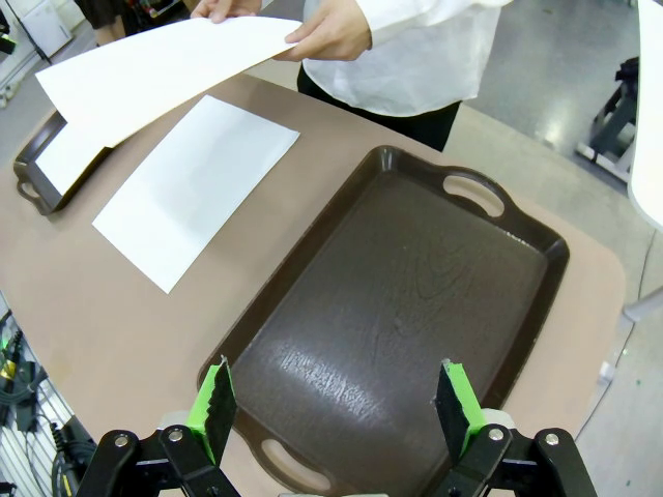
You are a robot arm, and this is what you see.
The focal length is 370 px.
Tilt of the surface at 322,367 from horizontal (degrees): 1
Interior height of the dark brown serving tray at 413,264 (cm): 2.0
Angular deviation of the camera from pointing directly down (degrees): 25
